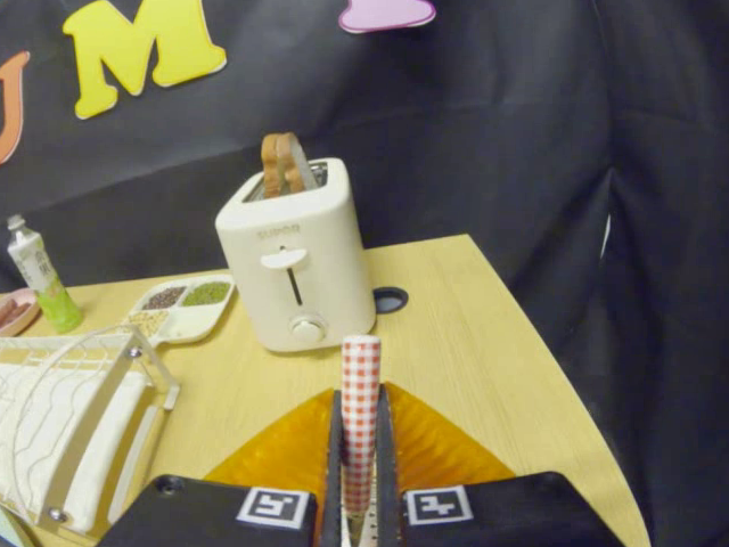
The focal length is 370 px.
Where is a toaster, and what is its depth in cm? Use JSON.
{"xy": [288, 234], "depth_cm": 29.4}
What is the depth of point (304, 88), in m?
0.551
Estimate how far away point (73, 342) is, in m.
0.281
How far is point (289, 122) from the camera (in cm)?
57.5
